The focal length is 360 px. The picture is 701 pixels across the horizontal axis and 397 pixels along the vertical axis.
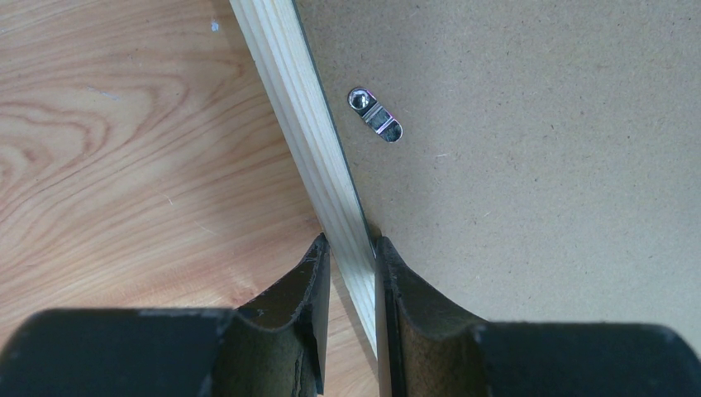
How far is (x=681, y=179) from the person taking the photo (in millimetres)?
174

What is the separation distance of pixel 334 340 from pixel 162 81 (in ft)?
0.483

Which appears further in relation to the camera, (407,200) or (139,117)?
(407,200)

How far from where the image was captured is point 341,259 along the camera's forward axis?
0.155 meters

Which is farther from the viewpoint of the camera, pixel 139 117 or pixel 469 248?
pixel 469 248

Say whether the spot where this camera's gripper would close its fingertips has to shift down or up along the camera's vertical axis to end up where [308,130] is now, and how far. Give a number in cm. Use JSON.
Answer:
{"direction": "up", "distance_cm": 4.2}

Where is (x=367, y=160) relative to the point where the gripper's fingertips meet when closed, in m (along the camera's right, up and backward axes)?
(0.006, 0.034, 0.008)

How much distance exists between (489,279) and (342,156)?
4.26 inches

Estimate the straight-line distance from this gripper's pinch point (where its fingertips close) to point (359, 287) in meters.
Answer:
0.026

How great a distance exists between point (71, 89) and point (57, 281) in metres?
0.080

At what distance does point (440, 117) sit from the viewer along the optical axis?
138 mm

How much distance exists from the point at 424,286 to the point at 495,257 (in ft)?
0.335

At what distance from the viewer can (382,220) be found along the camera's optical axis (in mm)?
157

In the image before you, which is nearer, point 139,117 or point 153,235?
point 139,117

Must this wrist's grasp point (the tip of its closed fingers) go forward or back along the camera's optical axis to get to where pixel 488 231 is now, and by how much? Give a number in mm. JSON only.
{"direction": "forward", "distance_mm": 22}

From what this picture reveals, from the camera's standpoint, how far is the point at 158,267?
0.147m

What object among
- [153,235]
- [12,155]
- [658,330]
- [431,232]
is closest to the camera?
[658,330]

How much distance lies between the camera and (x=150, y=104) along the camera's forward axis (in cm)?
11.6

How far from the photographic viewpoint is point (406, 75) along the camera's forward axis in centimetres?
12.7

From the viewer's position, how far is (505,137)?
0.147m

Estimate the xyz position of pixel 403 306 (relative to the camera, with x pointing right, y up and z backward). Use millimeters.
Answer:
(10, -23, -80)

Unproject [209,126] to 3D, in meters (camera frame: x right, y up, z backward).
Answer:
(-0.051, 0.026, -0.124)

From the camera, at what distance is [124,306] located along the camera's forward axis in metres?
0.153

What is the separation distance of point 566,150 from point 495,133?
0.037 m

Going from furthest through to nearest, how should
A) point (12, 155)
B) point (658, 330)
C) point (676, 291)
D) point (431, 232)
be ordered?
point (676, 291) → point (431, 232) → point (12, 155) → point (658, 330)

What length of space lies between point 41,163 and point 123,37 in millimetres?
52

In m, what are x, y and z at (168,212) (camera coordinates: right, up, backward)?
(-0.072, -0.004, -0.136)
